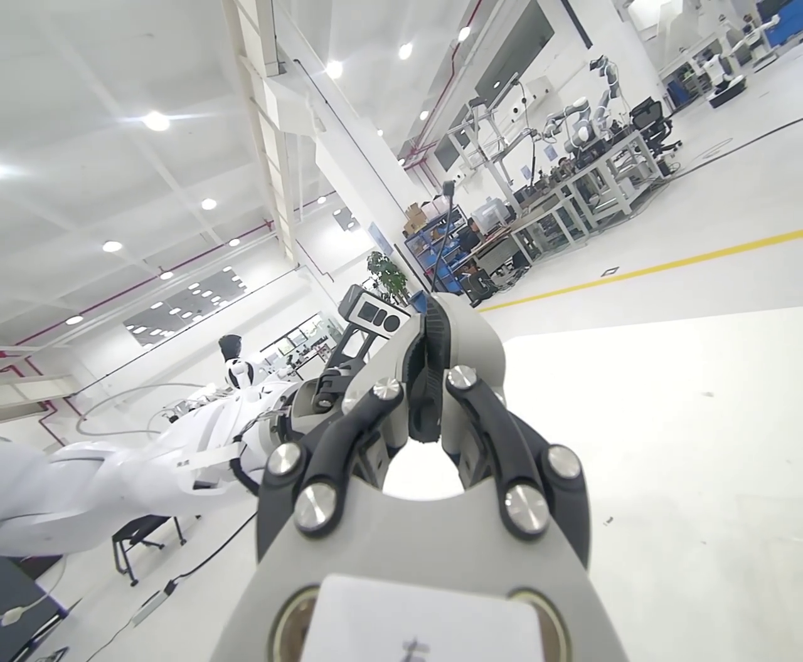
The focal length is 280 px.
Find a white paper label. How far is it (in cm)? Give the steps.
Location: (361, 619)
Endpoints: (312, 618), (537, 618)
Apparent size = 537 - 312 = 225 px
Real size ≈ 3.7 cm
Distance = focal length · real size / apparent size = 280 · 3.7 / 225 = 4.6 cm
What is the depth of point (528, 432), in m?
0.076
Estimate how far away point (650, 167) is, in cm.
364.4
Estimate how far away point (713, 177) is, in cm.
281.7
